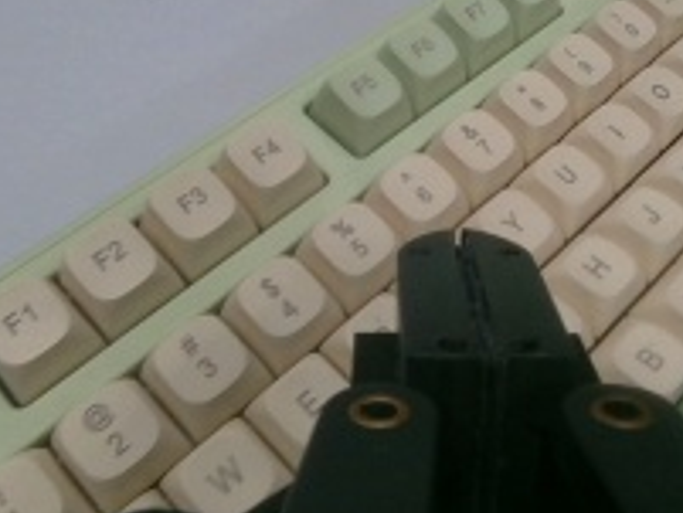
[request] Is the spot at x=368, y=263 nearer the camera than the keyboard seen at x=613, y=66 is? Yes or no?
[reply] Yes
